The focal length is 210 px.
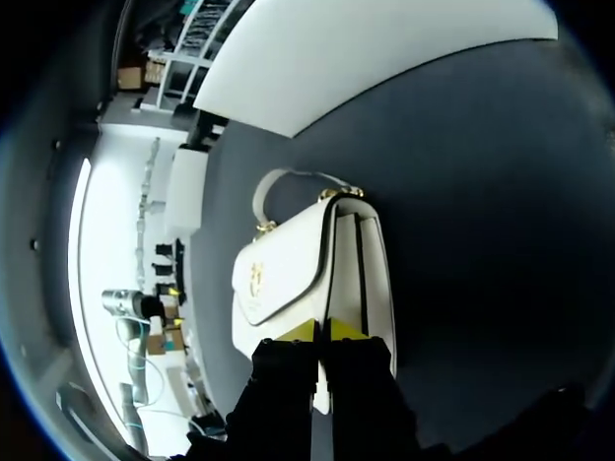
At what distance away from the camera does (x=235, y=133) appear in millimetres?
507

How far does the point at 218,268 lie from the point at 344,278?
0.450m

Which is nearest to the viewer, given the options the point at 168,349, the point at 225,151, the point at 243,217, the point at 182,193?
the point at 243,217

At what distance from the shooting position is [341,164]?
0.661 feet

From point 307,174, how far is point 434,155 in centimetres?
14.8

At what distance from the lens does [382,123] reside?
16.5 centimetres

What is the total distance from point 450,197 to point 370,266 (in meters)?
0.076

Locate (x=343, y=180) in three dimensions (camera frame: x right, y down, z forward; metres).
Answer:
(0.035, -0.049, 0.198)

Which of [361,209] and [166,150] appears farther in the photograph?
[166,150]

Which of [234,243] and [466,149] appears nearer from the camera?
[466,149]

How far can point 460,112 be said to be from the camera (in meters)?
0.108

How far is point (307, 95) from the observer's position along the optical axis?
197 millimetres

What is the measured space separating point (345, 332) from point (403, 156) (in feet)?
0.453

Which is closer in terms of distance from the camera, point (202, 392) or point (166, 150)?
point (202, 392)

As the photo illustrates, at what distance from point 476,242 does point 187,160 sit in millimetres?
874

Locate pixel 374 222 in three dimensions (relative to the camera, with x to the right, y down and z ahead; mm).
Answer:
(48, -6, 145)

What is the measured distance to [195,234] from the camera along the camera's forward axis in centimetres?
80.1

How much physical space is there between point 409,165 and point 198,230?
79.1 cm

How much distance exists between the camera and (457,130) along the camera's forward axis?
0.112 metres

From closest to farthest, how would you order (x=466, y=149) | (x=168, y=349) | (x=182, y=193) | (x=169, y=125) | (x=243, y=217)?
(x=466, y=149), (x=243, y=217), (x=182, y=193), (x=168, y=349), (x=169, y=125)

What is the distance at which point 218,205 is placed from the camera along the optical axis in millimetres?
537

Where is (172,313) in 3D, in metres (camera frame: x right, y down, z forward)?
(-1.790, 1.059, 2.174)

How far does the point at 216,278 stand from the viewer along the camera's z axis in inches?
20.08
